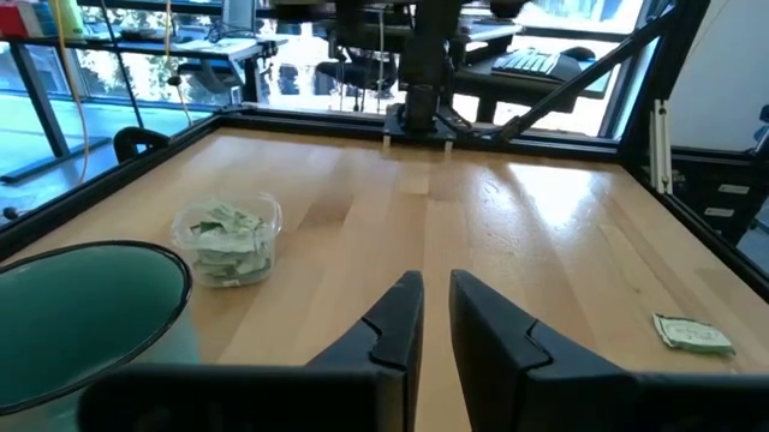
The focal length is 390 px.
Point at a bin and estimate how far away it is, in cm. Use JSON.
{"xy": [226, 244], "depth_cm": 29.8}
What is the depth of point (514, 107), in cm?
89.1
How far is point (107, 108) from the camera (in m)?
2.85
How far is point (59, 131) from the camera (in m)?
2.21
